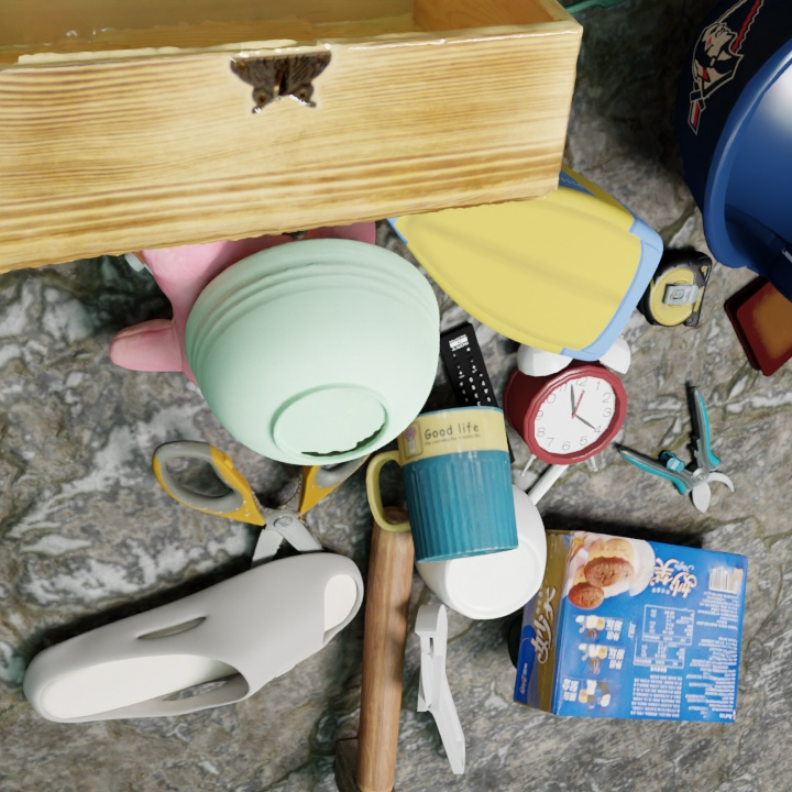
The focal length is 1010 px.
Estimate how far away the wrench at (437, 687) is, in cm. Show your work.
Edges: (430, 599), (456, 775)
Physical size across the line of sight ≈ 15.7 cm
Apparent size = √((456 - 430)² + (775 - 599)²) = 178 px
Depth = focal length · physical size / apparent size = 1010 · 15.7 / 178 = 89.1 cm
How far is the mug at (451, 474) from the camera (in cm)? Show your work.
Edges: (445, 408), (445, 559)
Physical size across the line of sight ≈ 11.5 cm
Apparent size = 559 - 408 = 151 px
Depth = focal length · physical size / apparent size = 1010 · 11.5 / 151 = 76.9 cm
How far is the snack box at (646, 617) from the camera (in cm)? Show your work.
Edges: (521, 626), (741, 626)
Physical size across the line of sight ≈ 19.9 cm
Apparent size = 741 - 521 = 220 px
Depth = focal length · physical size / apparent size = 1010 · 19.9 / 220 = 91.4 cm
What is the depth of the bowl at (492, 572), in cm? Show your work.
Edges: (436, 596), (540, 515)
Physical size across the line of sight ≈ 11.0 cm
Apparent size = √((540 - 436)² + (596 - 515)²) = 132 px
Depth = focal length · physical size / apparent size = 1010 · 11.0 / 132 = 84.2 cm
